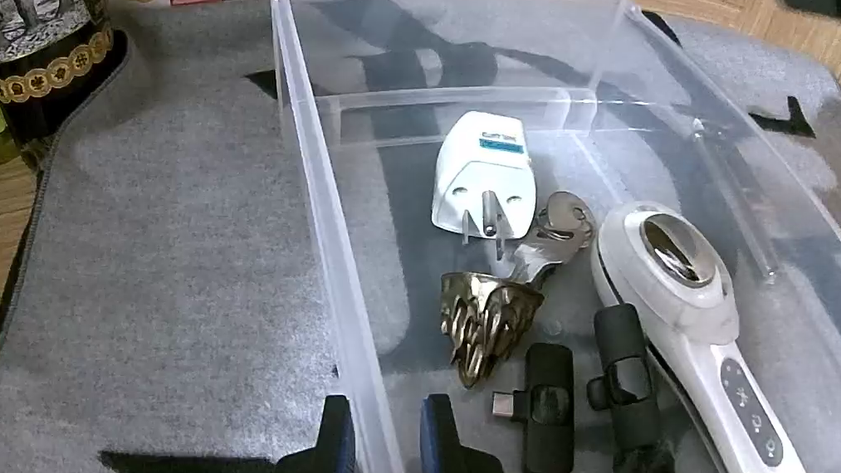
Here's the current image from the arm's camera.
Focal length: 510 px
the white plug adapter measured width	3.6 centimeters
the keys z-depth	18.9 centimeters
